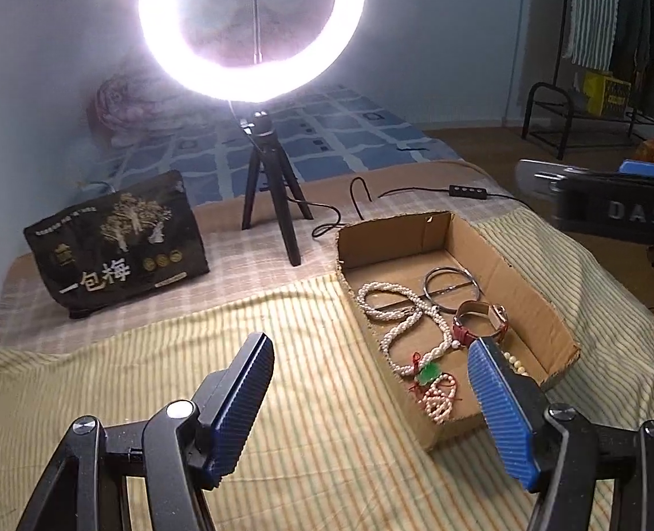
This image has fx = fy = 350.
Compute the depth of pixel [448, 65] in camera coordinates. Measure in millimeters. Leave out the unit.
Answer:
1675
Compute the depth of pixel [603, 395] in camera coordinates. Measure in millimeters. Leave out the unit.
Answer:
267
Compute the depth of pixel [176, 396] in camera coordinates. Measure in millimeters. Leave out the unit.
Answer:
322
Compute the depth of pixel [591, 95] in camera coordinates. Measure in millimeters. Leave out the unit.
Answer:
1525
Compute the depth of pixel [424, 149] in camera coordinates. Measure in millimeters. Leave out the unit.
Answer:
822
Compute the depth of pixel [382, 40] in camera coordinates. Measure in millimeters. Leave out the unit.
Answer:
1511
